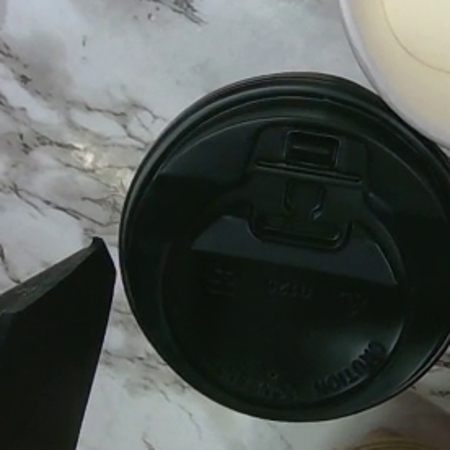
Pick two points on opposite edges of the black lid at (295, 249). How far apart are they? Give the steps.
True size: about 8.4 cm
Opposite edges: (160, 137), (430, 362)
Apparent size = sqrt((430 - 160)^2 + (362 - 137)^2) = 351 px
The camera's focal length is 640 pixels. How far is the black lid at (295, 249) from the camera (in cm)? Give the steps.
Distance from the camera = focal length * true size / apparent size = 640 * 8.4 / 351 = 15.3 cm
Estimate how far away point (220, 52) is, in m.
0.259
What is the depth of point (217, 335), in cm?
15.7
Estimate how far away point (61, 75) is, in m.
0.264
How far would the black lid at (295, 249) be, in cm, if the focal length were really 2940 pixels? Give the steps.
Distance from the camera = focal length * true size / apparent size = 2940 * 8.4 / 351 = 70.4 cm
